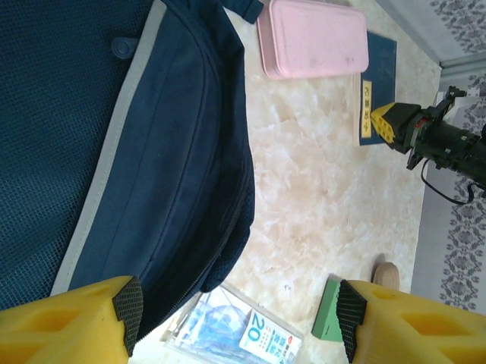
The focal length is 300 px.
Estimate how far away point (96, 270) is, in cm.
20.2
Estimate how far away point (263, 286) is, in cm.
39.6
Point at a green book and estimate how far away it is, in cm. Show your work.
Pixel: (326, 311)
Opposite edges: (326, 280), (326, 340)
Apparent size = 340 − 280 = 60 px
True size ≈ 9.2 cm
Distance from the camera = focal length × true size / apparent size = 300 × 9.2 / 60 = 46.0 cm
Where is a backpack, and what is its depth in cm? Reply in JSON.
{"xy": [137, 152], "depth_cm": 20.9}
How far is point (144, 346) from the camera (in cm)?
29.9
